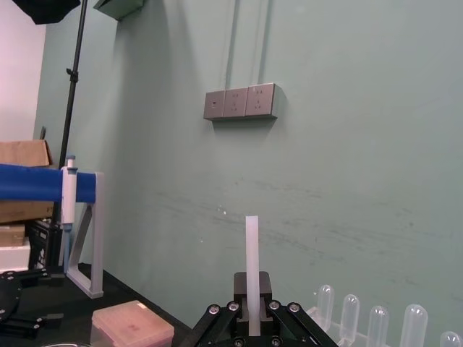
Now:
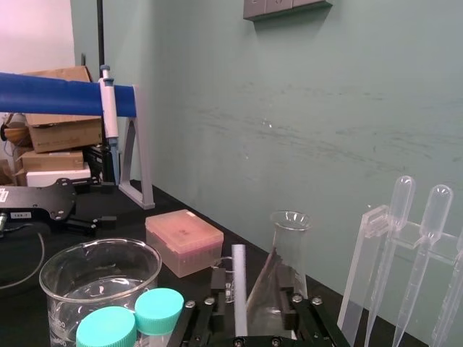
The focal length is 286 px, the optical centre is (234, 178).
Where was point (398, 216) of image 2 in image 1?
[325, 317]
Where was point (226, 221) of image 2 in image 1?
[177, 307]
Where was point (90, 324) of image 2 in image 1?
out of view
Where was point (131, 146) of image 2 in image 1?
[85, 230]
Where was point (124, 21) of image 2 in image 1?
[92, 104]
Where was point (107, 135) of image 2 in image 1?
[62, 221]
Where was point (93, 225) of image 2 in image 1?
[36, 326]
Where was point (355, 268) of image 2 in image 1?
out of view
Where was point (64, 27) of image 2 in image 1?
[28, 101]
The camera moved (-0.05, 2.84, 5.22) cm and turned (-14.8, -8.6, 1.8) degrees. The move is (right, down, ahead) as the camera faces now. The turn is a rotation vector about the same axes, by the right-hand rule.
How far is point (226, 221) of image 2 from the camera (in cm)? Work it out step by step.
Match in image 1: (177, 307)
Lens distortion: small
Without the rotation = (177, 307) rotated by (14.8, 8.6, -1.8) degrees = (226, 225)
Disparity in y = 225 − 221 = 4 px, too small to triangulate
Estimated depth ≈ 104.6 cm
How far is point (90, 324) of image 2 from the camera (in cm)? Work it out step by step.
Match in image 1: out of view, so can't triangulate
Estimated depth ≈ 17.5 cm
